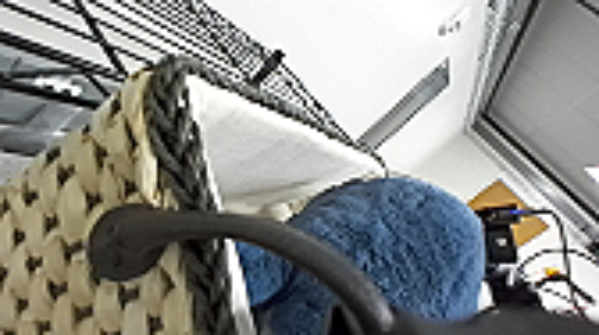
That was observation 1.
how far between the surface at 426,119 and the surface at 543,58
That's roughly 0.88 metres.
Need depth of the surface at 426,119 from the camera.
Depth: 2.46 metres.
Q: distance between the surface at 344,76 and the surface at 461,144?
Looks like 3.33 metres.
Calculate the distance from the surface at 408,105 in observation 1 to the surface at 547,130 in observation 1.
Around 1.95 metres, point to point.
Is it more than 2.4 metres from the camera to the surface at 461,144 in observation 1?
Yes
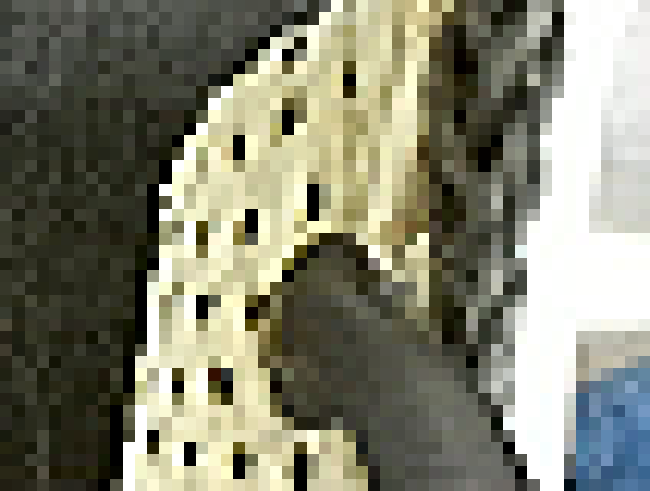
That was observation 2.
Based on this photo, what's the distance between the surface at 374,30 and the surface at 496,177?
Just about 0.04 metres.
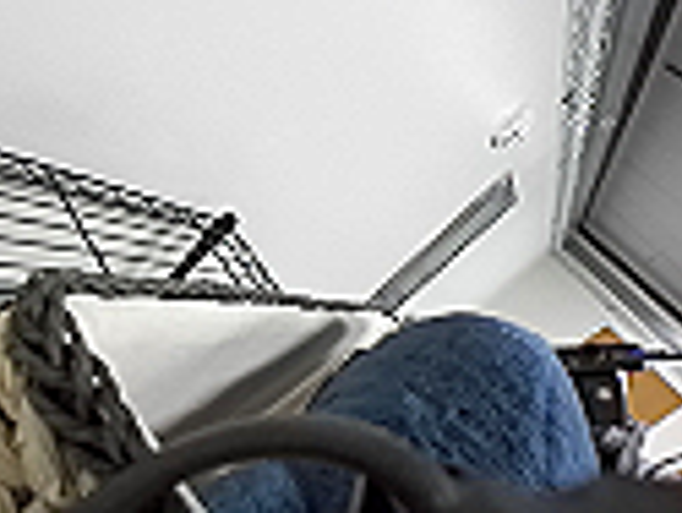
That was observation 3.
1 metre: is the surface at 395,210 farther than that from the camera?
Yes
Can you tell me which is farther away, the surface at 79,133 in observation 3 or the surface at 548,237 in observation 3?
The more distant is the surface at 548,237 in observation 3.
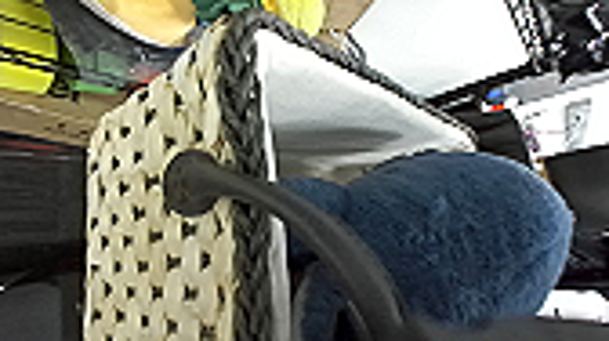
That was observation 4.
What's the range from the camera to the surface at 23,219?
It's roughly 0.84 metres from the lens.
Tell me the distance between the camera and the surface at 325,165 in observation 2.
0.18 metres, roughly.
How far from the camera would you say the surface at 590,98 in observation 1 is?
I'd estimate 2.12 metres.
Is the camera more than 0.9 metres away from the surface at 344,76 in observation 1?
Yes
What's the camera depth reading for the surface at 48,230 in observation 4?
Around 0.88 metres.
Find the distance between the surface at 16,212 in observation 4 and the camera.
About 0.84 metres.
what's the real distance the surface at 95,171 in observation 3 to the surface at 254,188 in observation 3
It's about 0.30 metres.
